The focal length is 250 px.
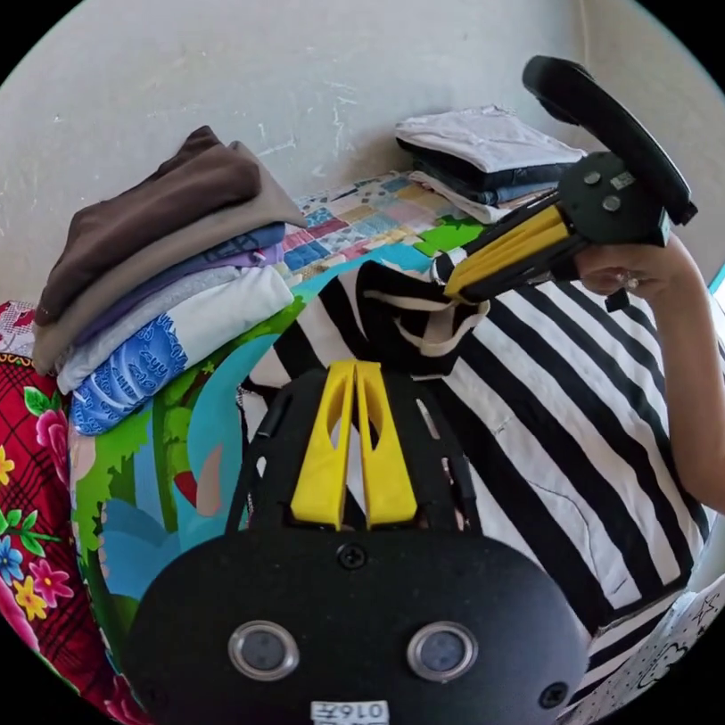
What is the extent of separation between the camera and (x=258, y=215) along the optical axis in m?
0.262

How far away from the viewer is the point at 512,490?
0.189 metres

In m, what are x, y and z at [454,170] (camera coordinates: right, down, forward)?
(0.190, -0.391, 0.404)

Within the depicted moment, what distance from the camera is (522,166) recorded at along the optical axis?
32.9 centimetres

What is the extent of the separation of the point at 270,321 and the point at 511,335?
32.5 centimetres

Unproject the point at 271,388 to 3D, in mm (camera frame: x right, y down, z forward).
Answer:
(-92, 26, 243)

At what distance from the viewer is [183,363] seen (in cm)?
28.4

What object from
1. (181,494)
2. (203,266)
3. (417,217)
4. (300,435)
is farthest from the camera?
(417,217)

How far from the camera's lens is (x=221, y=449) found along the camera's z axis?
0.251 metres

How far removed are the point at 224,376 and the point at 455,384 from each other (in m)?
0.288

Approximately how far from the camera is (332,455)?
76 mm

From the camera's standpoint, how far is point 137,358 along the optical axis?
0.249m

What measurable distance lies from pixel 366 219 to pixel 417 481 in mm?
547

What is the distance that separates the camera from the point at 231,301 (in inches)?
11.52

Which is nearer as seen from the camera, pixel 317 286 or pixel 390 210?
pixel 317 286

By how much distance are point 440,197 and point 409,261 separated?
0.976 feet

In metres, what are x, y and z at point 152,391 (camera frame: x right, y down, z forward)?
(-0.292, 0.041, 0.275)

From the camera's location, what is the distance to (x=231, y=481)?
0.755 feet

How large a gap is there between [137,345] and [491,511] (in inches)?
17.48

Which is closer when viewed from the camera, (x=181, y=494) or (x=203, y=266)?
(x=181, y=494)

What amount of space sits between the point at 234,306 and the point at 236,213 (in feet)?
0.395

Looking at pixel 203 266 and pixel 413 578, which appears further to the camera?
pixel 203 266

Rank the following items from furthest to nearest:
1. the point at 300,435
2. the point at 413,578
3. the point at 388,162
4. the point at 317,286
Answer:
the point at 388,162, the point at 317,286, the point at 300,435, the point at 413,578
